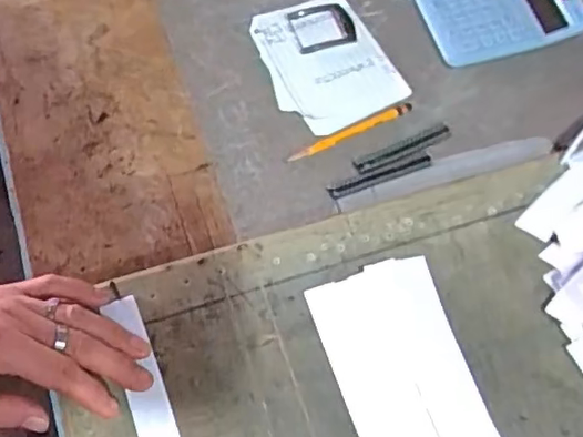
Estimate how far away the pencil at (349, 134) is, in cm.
54.3
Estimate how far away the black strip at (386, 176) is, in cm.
52.7
